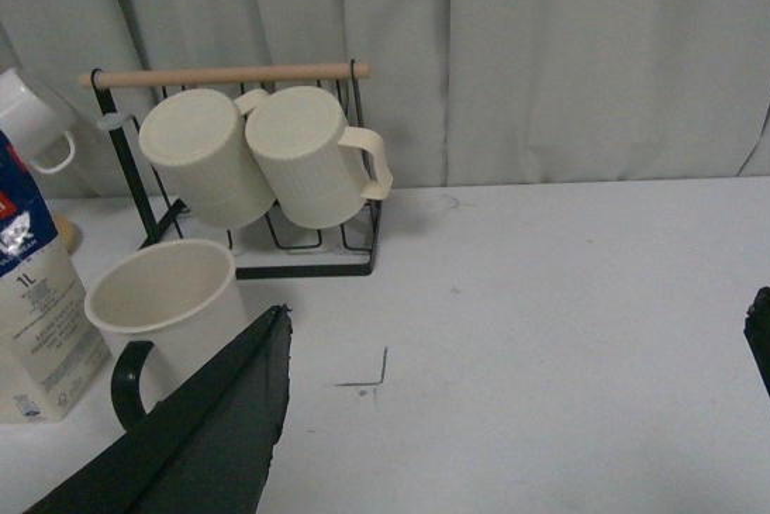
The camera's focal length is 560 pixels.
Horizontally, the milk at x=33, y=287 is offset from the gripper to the left.
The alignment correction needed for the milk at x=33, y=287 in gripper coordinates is 278 mm left and 168 mm down.
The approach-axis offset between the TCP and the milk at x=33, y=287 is 199 mm.
